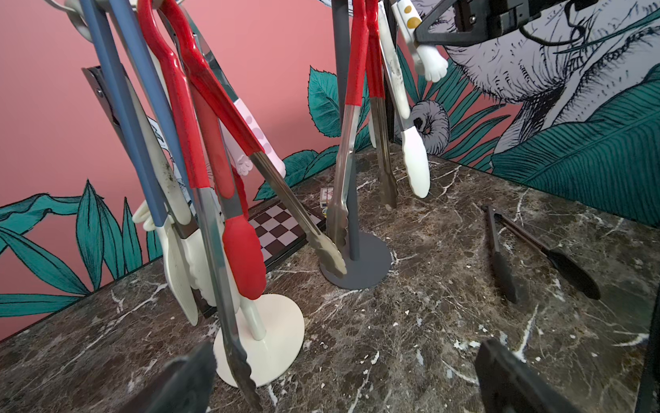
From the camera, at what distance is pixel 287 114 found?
730mm

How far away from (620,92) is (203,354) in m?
0.79

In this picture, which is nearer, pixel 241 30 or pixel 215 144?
pixel 215 144

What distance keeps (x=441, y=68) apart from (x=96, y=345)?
2.131 feet

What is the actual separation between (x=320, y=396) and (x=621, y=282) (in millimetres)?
506

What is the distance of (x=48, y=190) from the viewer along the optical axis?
1.575 feet

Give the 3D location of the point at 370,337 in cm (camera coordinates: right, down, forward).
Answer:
(6.2, 18.5, 40.6)

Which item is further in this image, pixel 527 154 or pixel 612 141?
pixel 527 154

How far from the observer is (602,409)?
303 millimetres

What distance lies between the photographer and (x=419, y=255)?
517mm

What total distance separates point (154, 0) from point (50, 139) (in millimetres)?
457

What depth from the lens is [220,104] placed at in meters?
0.21

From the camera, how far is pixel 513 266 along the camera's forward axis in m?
0.47

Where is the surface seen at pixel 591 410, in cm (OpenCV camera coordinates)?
(30.7, 22.4, 30.4)

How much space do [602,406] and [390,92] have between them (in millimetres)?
430

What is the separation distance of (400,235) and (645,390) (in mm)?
377

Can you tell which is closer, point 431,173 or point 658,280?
point 658,280

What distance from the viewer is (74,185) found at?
499 mm

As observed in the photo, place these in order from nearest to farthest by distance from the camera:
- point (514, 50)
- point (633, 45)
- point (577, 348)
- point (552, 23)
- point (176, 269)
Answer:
1. point (176, 269)
2. point (577, 348)
3. point (633, 45)
4. point (552, 23)
5. point (514, 50)

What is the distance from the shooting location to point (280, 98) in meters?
0.70

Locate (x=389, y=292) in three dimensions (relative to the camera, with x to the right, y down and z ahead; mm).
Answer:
(104, 139, 462)

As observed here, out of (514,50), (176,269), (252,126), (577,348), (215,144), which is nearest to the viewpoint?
(215,144)

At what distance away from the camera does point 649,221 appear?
55.0cm
